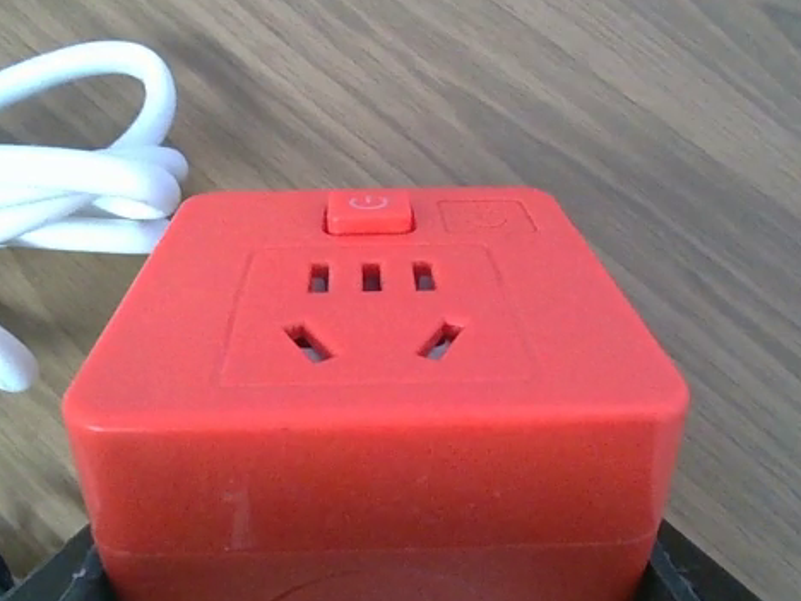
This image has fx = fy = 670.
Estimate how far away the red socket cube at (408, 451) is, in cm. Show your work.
Real size ≈ 5.8 cm
Opposite edges: (72, 451), (676, 451)
Size in pixels = 676 - 72 = 604 px
Depth = focal length × real size / size in pixels = 670 × 5.8 / 604 = 6.4 cm
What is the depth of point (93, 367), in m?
0.067
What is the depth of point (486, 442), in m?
0.063
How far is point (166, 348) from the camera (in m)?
0.070
